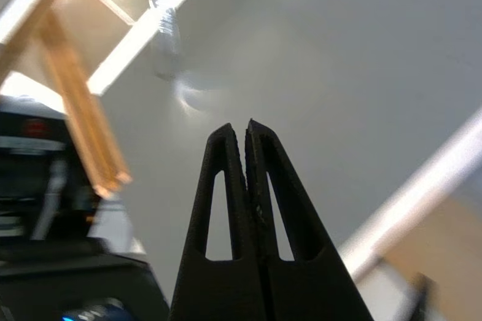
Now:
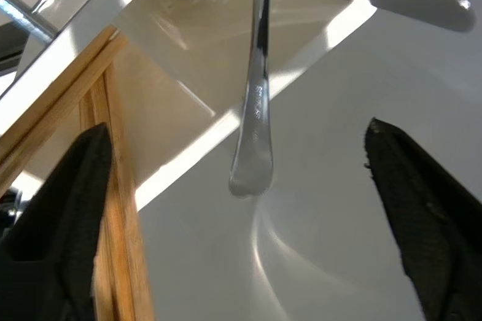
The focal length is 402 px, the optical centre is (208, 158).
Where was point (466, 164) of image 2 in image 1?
[281, 35]
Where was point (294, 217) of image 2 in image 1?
[195, 90]
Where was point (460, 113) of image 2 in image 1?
[277, 10]
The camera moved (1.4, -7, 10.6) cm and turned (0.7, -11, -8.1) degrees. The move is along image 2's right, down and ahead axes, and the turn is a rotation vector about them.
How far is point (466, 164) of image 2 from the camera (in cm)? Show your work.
In image 1: (281, 35)
Lens distortion: small
Without the rotation = (281, 35) rotated by (-0.7, 11, 8.1) degrees = (382, 51)
Shift in y = 51 − 164 = -113 px
Pixels from centre = 51 − 158 = -107 px
Depth = (focal length × move down − pixels from centre × move ahead) / shift = (402 × (-7) − (-107) × 10.6) / (-113) = (-2814 − (-1134.2)) / (-113) = -1679.8 / (-113) = 14.9 cm
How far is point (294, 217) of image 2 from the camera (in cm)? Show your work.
In image 1: (195, 90)
Lens distortion: small
Without the rotation = (195, 90) rotated by (-0.7, 11, 8.1) degrees = (282, 98)
Shift in y = 98 − 217 = -119 px
Pixels from centre = 98 − 158 = -60 px
Depth = (focal length × move down − pixels from centre × move ahead) / shift = (402 × (-7) − (-60) × 10.6) / (-119) = (-2814 − (-636)) / (-119) = -2178 / (-119) = 18.3 cm
